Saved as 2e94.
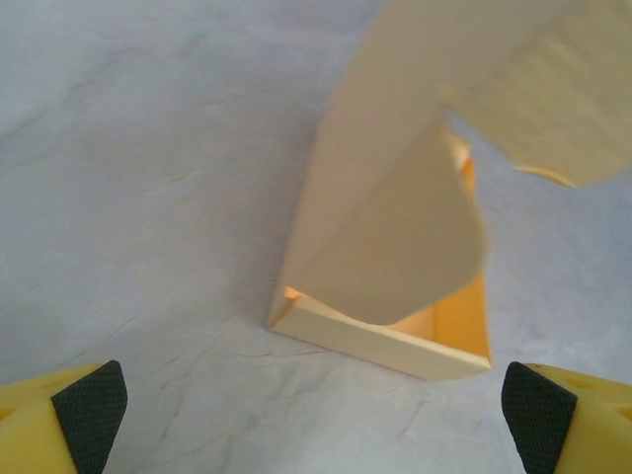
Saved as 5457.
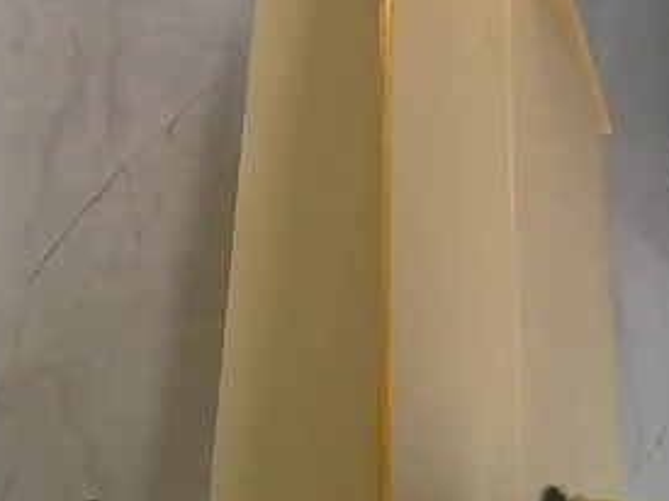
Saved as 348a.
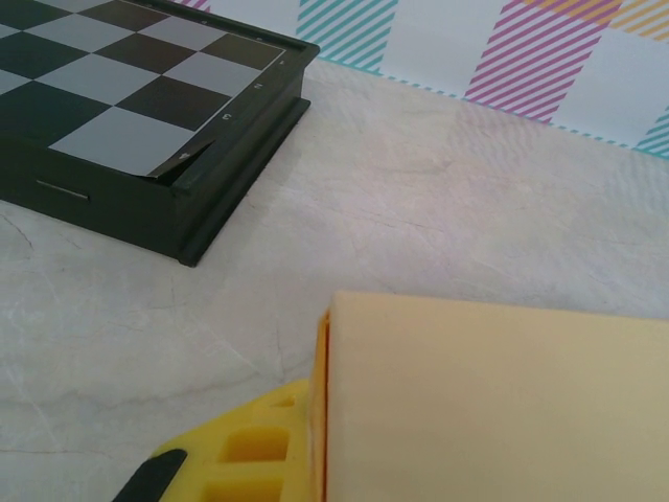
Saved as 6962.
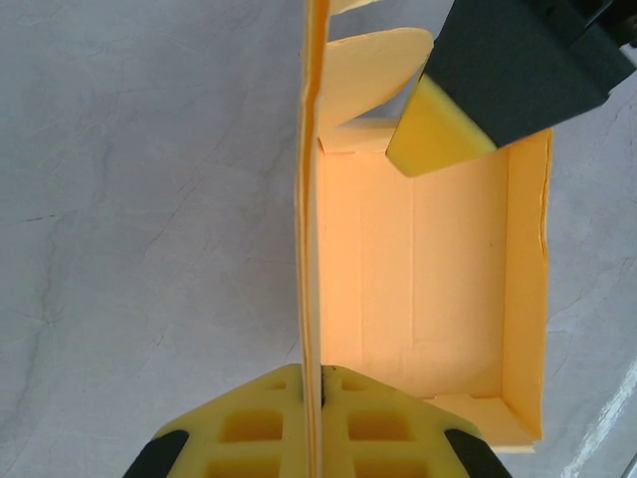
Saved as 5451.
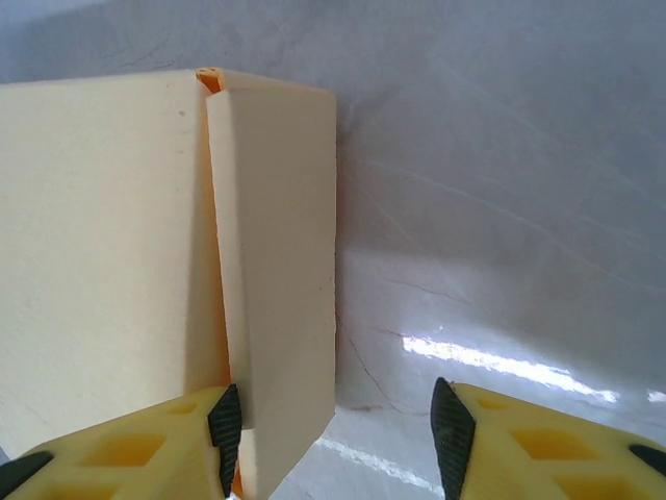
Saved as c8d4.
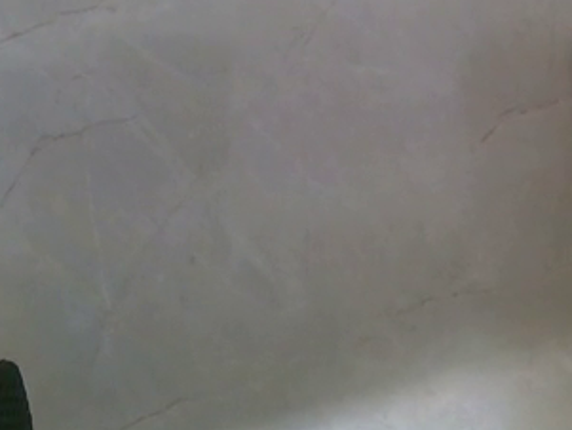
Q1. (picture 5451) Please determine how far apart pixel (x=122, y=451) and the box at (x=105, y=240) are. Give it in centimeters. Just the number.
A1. 4.9

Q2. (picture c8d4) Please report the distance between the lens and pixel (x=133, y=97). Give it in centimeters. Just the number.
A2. 10.6

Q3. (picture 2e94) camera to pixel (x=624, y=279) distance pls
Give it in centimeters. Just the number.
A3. 34.9

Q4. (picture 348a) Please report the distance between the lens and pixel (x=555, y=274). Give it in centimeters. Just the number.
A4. 22.4

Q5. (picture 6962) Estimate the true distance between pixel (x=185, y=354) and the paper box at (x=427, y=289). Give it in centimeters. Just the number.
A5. 16.4

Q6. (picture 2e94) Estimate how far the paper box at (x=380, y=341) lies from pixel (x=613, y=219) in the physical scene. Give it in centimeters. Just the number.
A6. 36.6

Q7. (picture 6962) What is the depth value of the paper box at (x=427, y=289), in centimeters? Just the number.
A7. 23.0

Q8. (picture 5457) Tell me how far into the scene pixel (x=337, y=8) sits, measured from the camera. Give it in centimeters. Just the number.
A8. 12.3

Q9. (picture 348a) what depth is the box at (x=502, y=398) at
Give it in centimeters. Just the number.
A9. 6.1

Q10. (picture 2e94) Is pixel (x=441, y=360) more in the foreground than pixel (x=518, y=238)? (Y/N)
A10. Y

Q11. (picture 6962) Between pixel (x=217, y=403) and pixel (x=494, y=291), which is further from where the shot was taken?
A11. pixel (x=494, y=291)

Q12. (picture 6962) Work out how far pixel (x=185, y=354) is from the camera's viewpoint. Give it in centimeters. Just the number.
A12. 26.3

